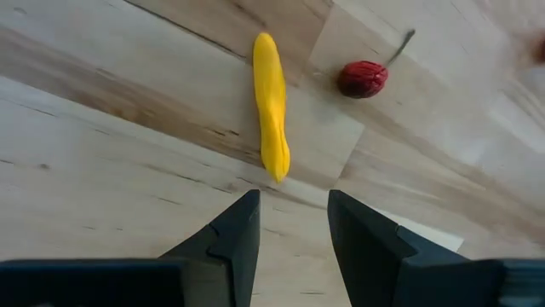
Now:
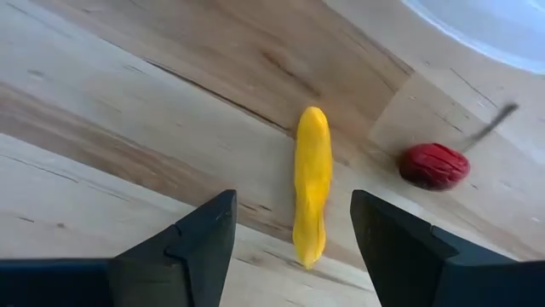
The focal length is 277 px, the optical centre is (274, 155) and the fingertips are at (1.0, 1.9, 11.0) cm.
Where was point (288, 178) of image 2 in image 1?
[250, 102]
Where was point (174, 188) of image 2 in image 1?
[150, 117]
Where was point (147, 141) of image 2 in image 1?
[125, 73]
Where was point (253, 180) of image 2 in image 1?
[220, 106]
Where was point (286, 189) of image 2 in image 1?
[249, 113]
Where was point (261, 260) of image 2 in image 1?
[236, 188]
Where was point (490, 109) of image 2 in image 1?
[395, 35]
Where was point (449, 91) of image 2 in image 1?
[362, 20]
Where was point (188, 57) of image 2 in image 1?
out of view
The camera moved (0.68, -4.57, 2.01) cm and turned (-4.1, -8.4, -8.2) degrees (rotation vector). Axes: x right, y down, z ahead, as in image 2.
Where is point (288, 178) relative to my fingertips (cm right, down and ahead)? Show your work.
Match in image 1: (250, 102)
Lens distortion: small
Corrected for the turn = (250, 102) rotated by (4.1, 8.4, 8.2) degrees = (300, 81)
Parallax in y = 81 - 178 = -97 px
Pixels from centre = 81 - 155 = -74 px
Depth = (focal length × move down - pixels from centre × move ahead) / parallax = (277 × (-4.57) - (-74) × 2.01) / (-97) = (-1265.89 - (-148.74)) / (-97) = -1117.15 / (-97) = 11.5 cm
Right of the camera = (x - centre x) × depth / focal length = (288 - 274) × 11.5 / 277 = 0.6 cm
Down from the camera = (y - centre y) × depth / focal length = (178 - 155) × 11.5 / 277 = 1.0 cm
Offset = (right, down, depth) - fingertips = (0.6, 1.0, 11.5) - (1.0, 1.9, 11.0) = (-0.4, -0.9, 0.5) cm
Between the fingers? maybe
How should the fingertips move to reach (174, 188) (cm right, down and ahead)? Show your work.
Match in image 1: (150, 117)
Lens distortion: small
Corrected for the turn = (150, 117) rotated by (4.1, 8.4, 8.2) degrees = (202, 85)
Parallax in y = 85 - 188 = -103 px
Pixels from centre = 85 - 155 = -70 px
Depth = (focal length × move down - pixels from centre × move ahead) / parallax = (277 × (-4.57) - (-70) × 2.01) / (-103) = (-1265.89 - (-140.7)) / (-103) = -1125.19 / (-103) = 10.9 cm
Right of the camera = (x - centre x) × depth / focal length = (174 - 274) × 10.9 / 277 = -3.9 cm
Down from the camera = (y - centre y) × depth / focal length = (188 - 155) × 10.9 / 277 = 1.3 cm
Offset = (right, down, depth) - fingertips = (-3.9, 1.3, 10.9) - (1.0, 1.9, 11.0) = (-4.9, -0.6, -0.1) cm
Between the fingers? no
